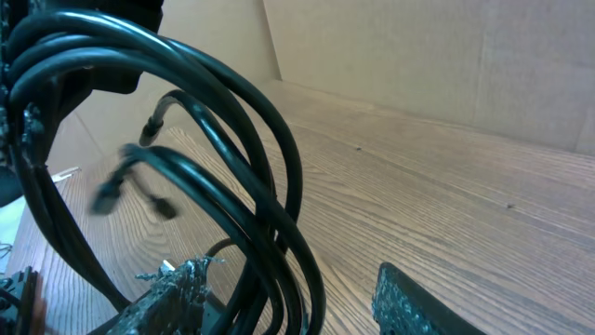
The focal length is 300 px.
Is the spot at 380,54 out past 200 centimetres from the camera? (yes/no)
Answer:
No
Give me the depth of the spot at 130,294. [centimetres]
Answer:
42.5 centimetres
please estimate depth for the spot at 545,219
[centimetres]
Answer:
36.1 centimetres
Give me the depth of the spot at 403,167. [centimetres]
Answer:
50.8 centimetres
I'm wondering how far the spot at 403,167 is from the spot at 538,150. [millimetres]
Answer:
202 millimetres
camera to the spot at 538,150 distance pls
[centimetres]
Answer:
46.1 centimetres
